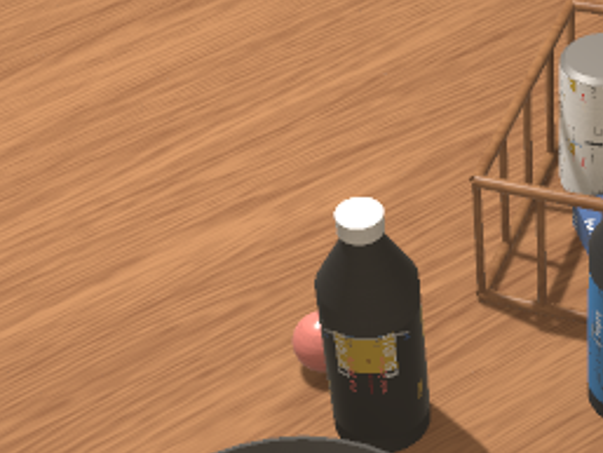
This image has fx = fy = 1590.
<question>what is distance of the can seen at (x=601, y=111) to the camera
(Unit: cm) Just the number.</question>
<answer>116.4</answer>
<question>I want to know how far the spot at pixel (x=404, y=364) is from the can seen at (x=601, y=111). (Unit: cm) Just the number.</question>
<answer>27.5</answer>
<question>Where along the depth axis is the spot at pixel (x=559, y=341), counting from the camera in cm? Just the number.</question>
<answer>112.5</answer>
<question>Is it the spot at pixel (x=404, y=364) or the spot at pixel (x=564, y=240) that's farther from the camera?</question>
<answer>spot at pixel (x=564, y=240)</answer>
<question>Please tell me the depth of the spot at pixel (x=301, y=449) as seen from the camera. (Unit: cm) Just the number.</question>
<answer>102.6</answer>
